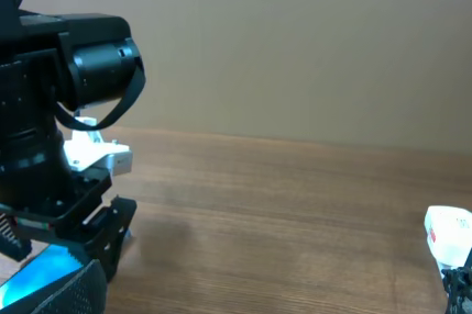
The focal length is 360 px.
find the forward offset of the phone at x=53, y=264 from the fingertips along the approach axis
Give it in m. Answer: 0.189 m
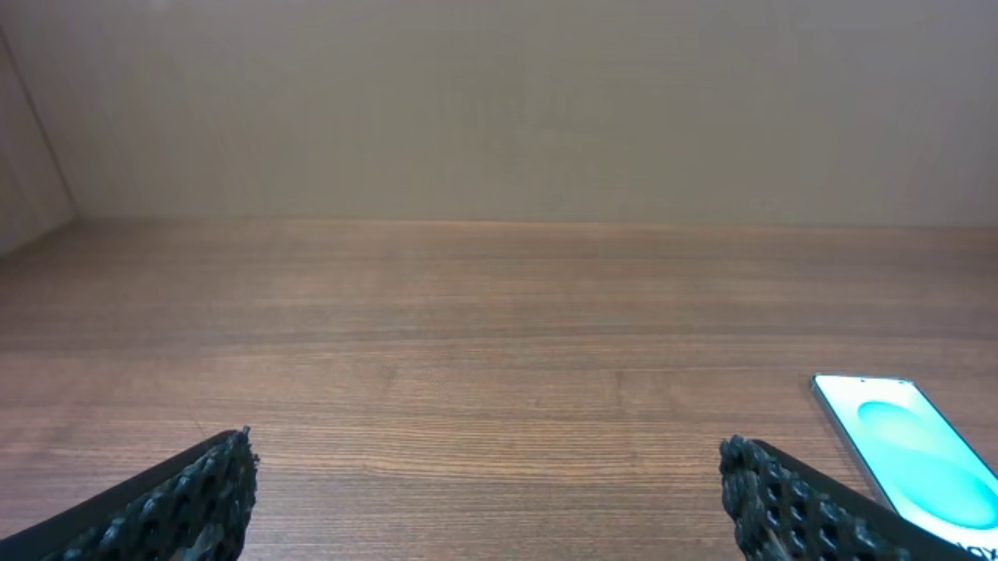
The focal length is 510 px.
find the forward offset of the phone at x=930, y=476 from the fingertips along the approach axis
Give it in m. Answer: 0.144 m
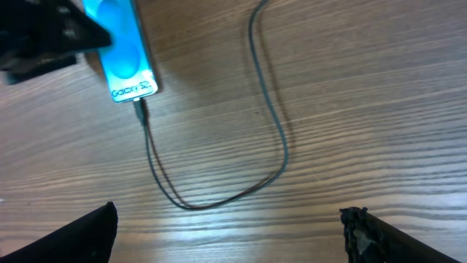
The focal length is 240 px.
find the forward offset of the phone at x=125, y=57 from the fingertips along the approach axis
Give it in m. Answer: 0.228 m
